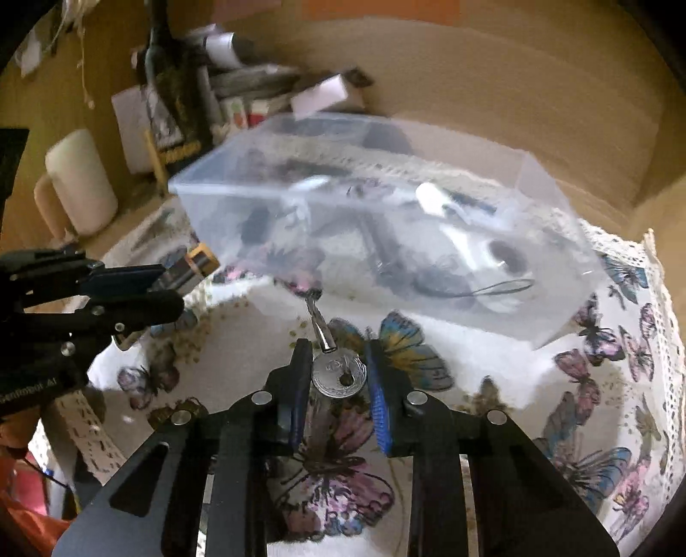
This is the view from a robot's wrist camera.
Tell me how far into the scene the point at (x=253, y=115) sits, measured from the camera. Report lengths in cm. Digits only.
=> 26.5
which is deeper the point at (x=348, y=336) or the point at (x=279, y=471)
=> point at (x=348, y=336)
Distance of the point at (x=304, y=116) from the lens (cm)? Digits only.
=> 22.5
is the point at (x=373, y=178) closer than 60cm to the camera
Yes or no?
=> yes
